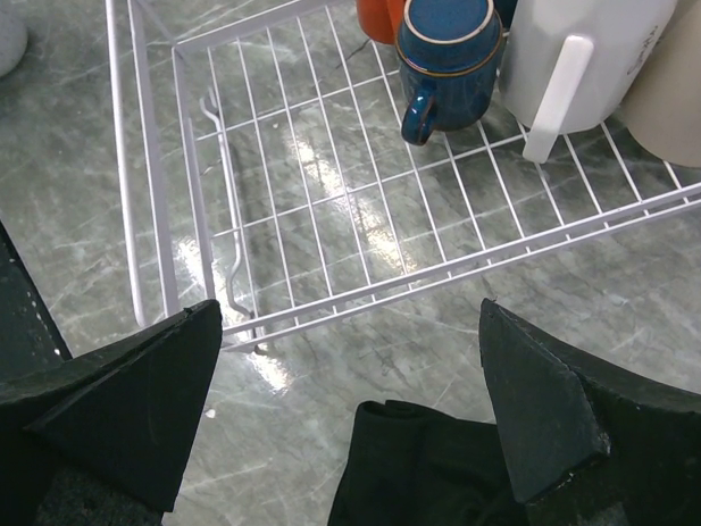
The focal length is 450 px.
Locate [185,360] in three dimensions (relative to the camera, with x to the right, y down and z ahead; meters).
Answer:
(-0.045, 0.026, 0.122)

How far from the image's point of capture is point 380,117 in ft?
1.24

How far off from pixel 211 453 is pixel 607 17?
1.202 feet

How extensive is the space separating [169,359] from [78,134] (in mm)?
416

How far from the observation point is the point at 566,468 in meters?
0.08

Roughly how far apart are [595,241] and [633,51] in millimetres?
136

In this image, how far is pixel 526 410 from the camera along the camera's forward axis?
103 mm

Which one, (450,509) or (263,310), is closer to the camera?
(450,509)

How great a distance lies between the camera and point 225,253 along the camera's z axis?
37.3cm

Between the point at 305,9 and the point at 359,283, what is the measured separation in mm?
228

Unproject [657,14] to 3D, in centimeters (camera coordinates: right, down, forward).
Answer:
(15.1, -12.3, 21.1)

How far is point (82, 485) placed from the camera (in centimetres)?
8.0

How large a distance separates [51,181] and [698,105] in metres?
0.51

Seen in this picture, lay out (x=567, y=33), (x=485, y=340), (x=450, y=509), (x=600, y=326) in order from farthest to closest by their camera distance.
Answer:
(x=600, y=326) > (x=450, y=509) > (x=567, y=33) > (x=485, y=340)

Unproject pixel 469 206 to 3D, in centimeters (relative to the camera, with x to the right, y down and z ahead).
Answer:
(9.2, -4.4, 34.0)

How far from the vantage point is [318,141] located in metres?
0.38

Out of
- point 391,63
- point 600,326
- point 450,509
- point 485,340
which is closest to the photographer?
point 485,340

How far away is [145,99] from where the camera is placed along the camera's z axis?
29.6 cm

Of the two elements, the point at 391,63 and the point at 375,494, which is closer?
the point at 375,494

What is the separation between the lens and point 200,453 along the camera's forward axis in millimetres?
334

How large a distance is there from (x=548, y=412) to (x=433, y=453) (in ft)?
0.73

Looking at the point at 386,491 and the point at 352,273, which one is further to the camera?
the point at 352,273

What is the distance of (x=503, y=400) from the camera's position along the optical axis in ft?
0.40
